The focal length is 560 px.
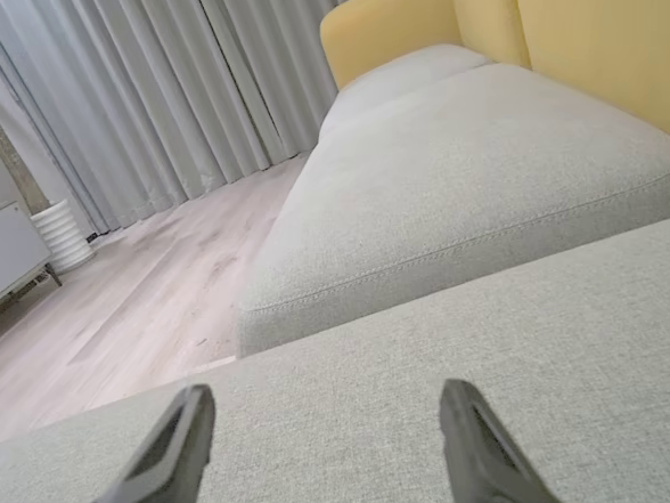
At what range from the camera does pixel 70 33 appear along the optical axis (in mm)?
3669

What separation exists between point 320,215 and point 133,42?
3329 mm

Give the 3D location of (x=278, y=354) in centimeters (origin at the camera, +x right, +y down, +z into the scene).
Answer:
(-4.5, 8.0, 43.6)

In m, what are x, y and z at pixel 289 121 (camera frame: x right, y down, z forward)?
(-0.287, -0.800, 3.744)

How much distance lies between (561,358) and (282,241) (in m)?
0.550

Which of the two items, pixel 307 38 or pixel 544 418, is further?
pixel 307 38

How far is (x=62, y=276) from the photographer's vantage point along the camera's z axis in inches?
127.94

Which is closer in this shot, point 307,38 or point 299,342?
point 299,342

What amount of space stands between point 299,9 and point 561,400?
3.609 metres

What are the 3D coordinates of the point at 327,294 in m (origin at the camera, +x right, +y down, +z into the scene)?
(-0.009, 0.050, 0.639)

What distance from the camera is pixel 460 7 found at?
2.414 m

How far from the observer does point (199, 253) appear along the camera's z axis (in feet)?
8.076

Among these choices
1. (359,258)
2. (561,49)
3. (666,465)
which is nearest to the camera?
(666,465)

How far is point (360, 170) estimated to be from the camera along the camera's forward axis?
0.909 meters

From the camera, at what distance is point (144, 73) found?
3.719 metres

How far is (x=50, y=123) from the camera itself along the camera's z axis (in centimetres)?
384.6

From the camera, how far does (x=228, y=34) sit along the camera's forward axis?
11.843 feet

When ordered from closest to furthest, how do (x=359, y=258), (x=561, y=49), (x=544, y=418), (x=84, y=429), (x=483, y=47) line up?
(x=544, y=418) < (x=84, y=429) < (x=359, y=258) < (x=561, y=49) < (x=483, y=47)

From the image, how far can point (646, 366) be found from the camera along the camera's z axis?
0.837 ft

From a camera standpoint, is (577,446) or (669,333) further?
(669,333)

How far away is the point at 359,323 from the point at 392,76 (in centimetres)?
179.3

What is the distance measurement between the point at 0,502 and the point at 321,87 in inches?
138.01

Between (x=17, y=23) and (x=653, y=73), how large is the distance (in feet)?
12.863
